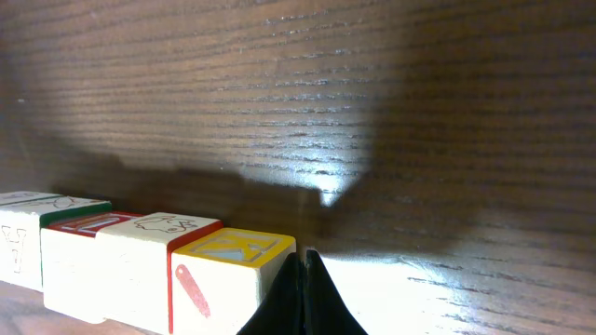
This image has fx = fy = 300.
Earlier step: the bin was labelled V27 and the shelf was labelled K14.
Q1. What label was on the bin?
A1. V27

Q2. Any idea how far the point at (x=36, y=216) is from the point at (x=351, y=138)? [inches] Digits only.
A2. 4.7

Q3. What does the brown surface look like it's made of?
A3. Wood, or something wood-grained

Q4. Say the depth of the point at (x=36, y=216). [inches] Digits only.
A4. 4.5

Q5. Please give distance of the point at (x=576, y=228) from the point at (x=192, y=292). [inches] Digits only.
A5. 4.0

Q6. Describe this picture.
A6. A few toy blocks with coloured, decorated faces sit in a row on a dark brown wood-grain surface, with a black pointed gripper tip at the bottom edge.

Q7. Next, the distance between the yellow-topped block at (x=223, y=274) and the point at (x=345, y=106). [inches] Digits only.
A7. 2.3

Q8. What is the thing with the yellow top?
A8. It is a toy block with white sides.

